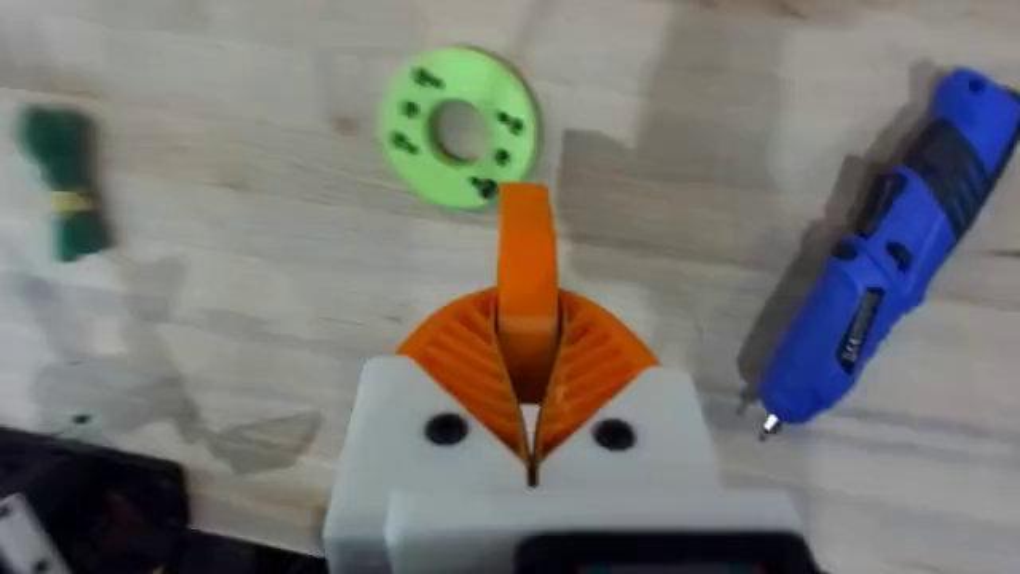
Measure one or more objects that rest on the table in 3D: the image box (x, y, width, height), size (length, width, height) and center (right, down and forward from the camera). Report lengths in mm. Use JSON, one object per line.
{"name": "green plastic disc", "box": [379, 46, 161, 163], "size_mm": [87, 86, 20], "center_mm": [-29, -93, 339]}
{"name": "green wire bundle", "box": [19, 105, 91, 156], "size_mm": [98, 25, 26], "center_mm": [-289, -69, 389]}

